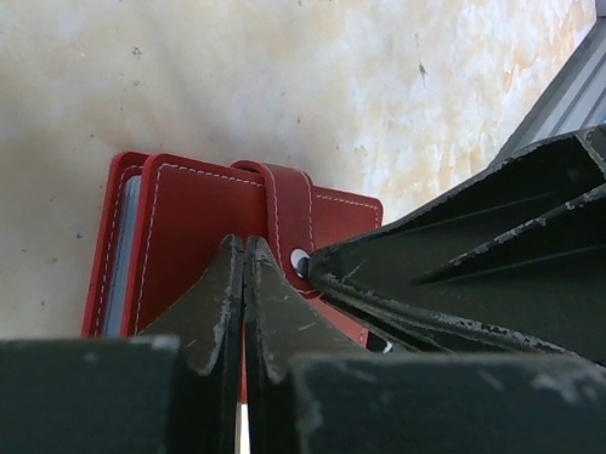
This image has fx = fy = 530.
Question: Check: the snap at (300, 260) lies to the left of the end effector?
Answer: no

